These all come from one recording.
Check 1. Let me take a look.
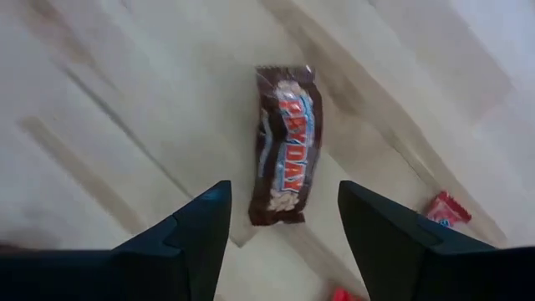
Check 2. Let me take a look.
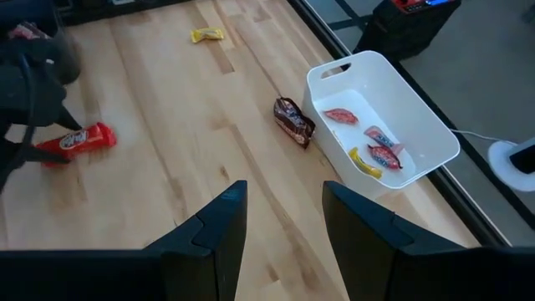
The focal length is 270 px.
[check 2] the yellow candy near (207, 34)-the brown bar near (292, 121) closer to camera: the brown bar
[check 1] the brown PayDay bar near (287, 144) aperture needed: 1.5 inches
